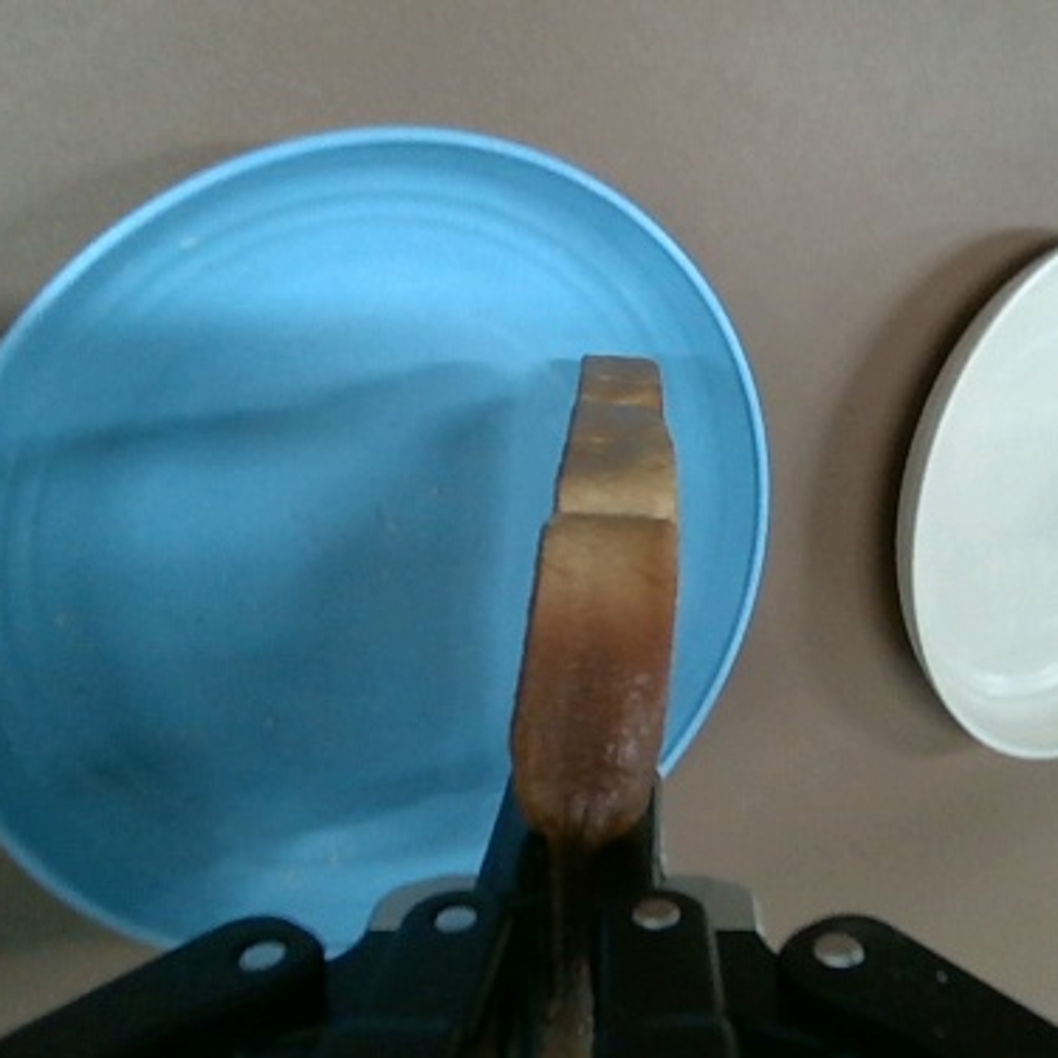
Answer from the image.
object width the bread slice ... 19 mm
depth reading for the blue plate ... 244 mm
the bread slice depth estimate ... 143 mm
